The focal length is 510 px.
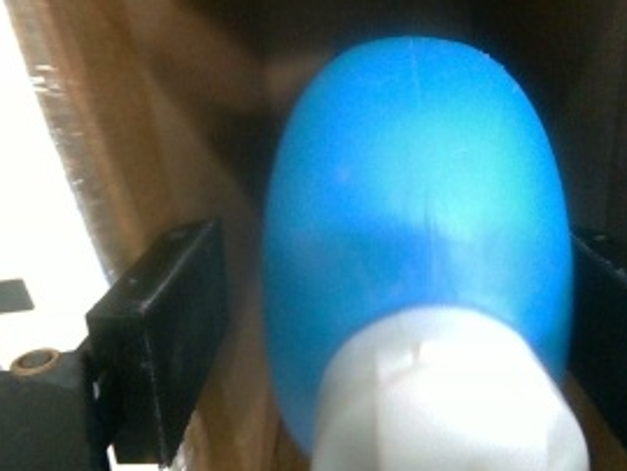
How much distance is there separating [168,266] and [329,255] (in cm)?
2.6

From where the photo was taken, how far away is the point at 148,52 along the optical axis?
0.104m

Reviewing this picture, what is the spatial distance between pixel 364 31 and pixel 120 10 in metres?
0.143

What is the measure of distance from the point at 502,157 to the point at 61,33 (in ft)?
0.218

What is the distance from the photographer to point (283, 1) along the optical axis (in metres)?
0.214

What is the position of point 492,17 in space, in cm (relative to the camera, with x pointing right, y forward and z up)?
(6.6, 18.3, 8.0)

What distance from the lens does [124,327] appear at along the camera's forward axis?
2.61 inches

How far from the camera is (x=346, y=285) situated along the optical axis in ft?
0.217

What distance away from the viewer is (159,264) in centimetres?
7.8

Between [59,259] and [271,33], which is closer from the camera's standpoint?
[271,33]

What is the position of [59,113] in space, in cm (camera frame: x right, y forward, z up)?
(-3.8, 7.7, 1.8)

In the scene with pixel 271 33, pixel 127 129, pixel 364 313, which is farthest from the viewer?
pixel 271 33

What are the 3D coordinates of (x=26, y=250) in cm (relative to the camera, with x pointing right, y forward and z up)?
(-16.1, 29.0, -0.9)

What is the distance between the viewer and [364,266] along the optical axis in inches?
2.58

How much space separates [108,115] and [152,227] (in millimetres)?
21

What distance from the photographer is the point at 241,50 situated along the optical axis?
0.181m

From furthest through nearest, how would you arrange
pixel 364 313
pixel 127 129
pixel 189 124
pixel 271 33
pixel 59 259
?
pixel 59 259, pixel 271 33, pixel 189 124, pixel 127 129, pixel 364 313

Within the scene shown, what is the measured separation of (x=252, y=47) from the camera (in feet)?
0.662

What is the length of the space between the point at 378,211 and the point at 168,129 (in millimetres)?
63

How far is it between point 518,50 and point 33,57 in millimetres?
138

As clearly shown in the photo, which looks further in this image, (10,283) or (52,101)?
(10,283)

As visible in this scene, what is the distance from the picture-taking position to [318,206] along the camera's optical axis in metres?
0.070

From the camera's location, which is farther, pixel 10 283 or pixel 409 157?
pixel 10 283
